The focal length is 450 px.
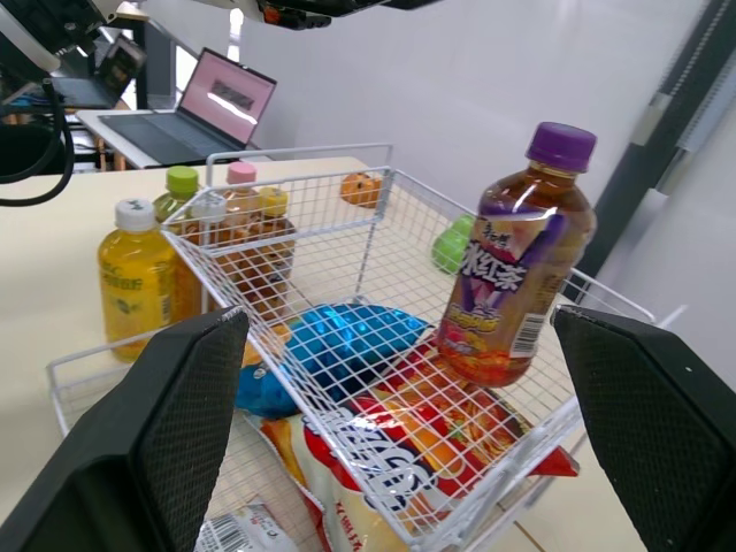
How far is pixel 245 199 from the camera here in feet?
1.339

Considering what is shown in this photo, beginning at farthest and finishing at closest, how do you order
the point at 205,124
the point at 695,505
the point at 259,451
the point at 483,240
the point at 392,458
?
the point at 205,124
the point at 259,451
the point at 392,458
the point at 483,240
the point at 695,505

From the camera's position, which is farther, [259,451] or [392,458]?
[259,451]

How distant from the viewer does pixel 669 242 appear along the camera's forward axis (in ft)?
2.337

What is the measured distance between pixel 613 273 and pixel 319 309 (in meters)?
0.625

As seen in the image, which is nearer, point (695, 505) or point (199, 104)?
point (695, 505)

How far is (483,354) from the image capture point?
0.850 ft

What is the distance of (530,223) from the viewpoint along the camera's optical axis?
218 mm

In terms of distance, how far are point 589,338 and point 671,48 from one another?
768mm

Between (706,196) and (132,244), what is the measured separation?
75.8 centimetres

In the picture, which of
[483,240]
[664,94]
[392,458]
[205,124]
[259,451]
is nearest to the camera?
[483,240]

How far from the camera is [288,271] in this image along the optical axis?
469mm

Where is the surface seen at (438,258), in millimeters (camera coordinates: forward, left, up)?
(695, -104, 30)

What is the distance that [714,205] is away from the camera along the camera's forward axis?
656mm

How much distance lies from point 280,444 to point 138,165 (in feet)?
2.996

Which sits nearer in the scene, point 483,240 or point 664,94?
point 483,240

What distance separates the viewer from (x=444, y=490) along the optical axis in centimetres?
28.8

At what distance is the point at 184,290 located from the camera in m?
0.414

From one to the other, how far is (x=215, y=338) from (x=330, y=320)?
0.959ft

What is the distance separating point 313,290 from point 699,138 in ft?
1.975

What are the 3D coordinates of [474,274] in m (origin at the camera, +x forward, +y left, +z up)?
(0.245, -0.056, 0.002)

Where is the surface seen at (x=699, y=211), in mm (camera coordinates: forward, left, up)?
(672, -494, 101)

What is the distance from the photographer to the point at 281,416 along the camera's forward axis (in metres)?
0.331
